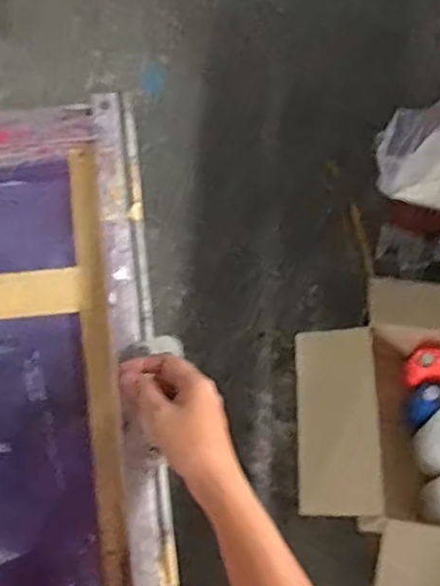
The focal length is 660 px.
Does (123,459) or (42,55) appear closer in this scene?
(123,459)

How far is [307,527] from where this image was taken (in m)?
1.493

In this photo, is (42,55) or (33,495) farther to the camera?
(42,55)

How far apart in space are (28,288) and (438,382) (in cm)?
112.3

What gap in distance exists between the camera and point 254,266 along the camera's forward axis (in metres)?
1.813

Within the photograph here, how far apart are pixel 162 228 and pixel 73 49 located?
2.329 feet

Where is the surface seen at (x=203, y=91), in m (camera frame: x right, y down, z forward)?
(-0.058, -0.610, 2.046)

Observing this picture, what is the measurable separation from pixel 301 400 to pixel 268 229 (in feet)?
1.757

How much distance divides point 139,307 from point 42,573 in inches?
10.73

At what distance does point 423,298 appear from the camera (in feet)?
5.316

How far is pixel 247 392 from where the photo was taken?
5.340 ft

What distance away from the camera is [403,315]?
1.638 m

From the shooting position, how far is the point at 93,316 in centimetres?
65.3

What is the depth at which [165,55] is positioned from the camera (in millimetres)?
2093

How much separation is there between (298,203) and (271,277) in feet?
0.774

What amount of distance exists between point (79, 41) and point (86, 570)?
181.7 cm

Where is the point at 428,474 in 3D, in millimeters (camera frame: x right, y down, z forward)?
(448, 400, 1491)

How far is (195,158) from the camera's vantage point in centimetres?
191.9

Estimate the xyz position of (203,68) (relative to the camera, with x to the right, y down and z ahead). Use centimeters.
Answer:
(-5.9, -69.1, 208.1)

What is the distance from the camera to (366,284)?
1716 mm
